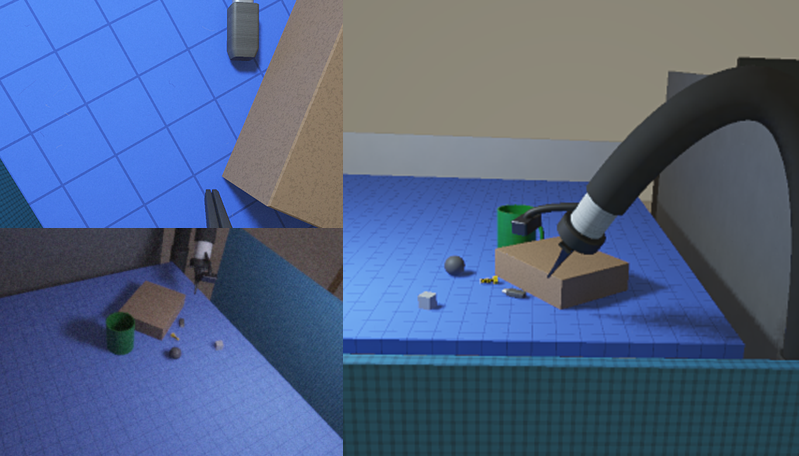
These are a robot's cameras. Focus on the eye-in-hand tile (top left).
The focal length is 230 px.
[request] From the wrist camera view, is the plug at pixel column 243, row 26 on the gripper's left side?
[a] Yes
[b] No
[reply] b
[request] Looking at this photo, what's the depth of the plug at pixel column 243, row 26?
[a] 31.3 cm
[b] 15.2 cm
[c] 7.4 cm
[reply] b
